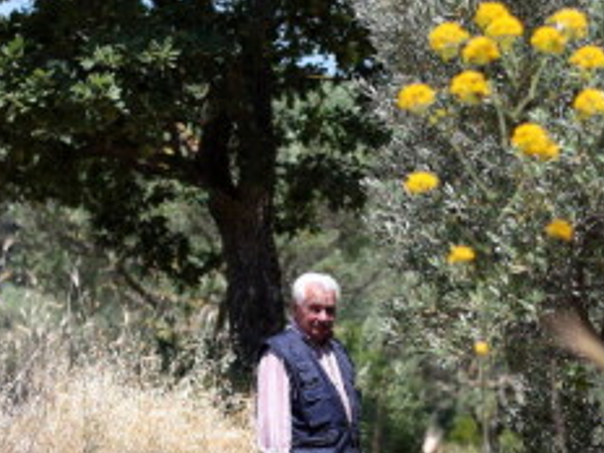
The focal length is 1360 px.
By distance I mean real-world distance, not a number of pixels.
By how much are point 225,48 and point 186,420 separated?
309cm

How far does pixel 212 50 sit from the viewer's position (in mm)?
10909

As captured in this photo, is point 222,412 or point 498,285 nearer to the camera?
point 498,285

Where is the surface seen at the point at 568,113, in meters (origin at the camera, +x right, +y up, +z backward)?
(1.35, 0.58, -6.81)

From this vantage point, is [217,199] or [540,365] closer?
[540,365]

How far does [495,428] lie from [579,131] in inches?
100

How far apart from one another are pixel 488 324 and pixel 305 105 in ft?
25.5

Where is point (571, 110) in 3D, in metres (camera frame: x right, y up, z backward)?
(1.35, 0.58, -6.74)

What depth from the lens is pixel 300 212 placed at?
14737 millimetres

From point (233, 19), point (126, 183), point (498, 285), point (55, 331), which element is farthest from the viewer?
point (126, 183)

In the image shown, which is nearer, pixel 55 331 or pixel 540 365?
pixel 540 365

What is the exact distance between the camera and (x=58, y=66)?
10.9 m

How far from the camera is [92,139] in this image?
12227mm

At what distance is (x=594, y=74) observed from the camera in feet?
21.2

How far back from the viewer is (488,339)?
6388 mm

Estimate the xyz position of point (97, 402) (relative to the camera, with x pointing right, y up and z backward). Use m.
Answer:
(-1.34, -1.16, -9.20)

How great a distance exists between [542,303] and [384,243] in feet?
5.00

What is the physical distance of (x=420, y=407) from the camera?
1864 cm

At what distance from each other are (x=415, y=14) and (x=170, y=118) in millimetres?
4089

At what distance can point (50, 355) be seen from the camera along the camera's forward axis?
9404 mm

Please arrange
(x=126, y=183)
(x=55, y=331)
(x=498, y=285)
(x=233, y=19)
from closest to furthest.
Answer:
(x=498, y=285) < (x=55, y=331) < (x=233, y=19) < (x=126, y=183)

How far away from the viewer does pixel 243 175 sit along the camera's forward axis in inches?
500

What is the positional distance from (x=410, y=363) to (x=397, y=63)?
2.73 meters
